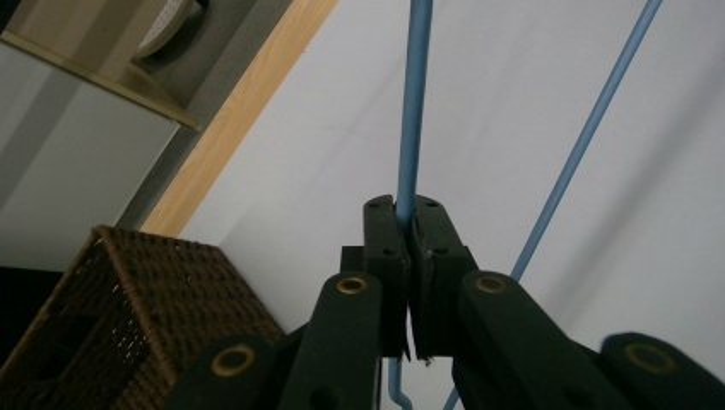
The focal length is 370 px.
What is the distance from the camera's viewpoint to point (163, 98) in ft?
4.766

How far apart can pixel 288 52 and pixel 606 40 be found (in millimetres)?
320

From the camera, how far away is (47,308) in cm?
30.3

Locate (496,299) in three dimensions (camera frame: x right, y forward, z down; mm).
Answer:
(24, 67, 17)

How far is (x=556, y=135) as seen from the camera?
0.849ft

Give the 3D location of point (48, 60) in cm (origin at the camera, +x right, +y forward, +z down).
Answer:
(-86.4, 101.3, -39.8)

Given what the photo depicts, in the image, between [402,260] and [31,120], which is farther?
[31,120]

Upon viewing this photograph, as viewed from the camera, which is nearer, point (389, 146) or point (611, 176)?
point (611, 176)

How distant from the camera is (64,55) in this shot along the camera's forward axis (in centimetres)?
103.8

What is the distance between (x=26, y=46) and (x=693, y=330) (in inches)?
55.04

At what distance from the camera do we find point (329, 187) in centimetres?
34.3

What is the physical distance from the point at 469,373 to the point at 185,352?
215 mm

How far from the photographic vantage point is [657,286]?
8.45 inches

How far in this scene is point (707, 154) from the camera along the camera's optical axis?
0.217 m

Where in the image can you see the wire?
[411, 110]

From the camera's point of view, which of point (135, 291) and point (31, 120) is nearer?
point (135, 291)

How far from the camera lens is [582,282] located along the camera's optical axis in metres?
0.233

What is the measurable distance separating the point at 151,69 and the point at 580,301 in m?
1.944
